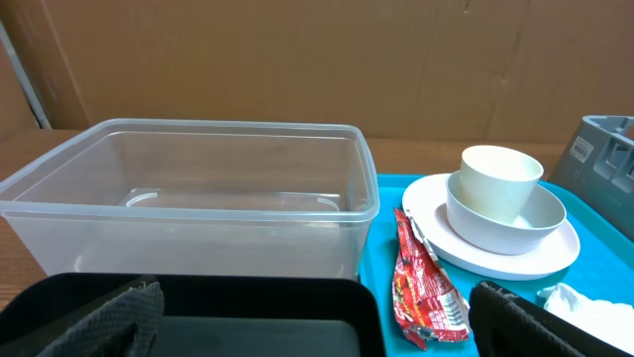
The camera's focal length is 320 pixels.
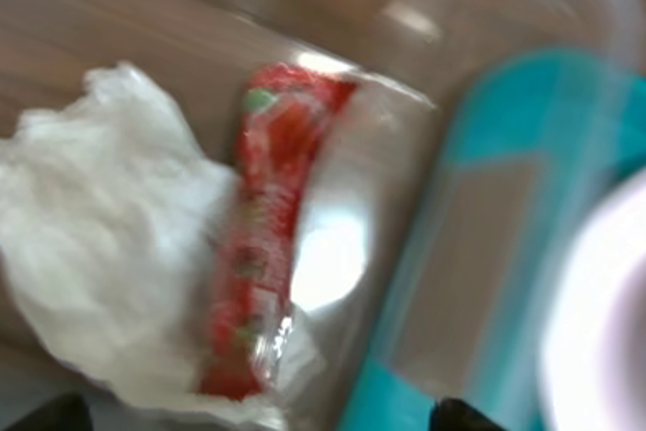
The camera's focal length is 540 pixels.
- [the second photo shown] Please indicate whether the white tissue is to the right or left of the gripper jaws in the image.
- left
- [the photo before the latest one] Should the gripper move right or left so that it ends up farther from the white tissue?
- left
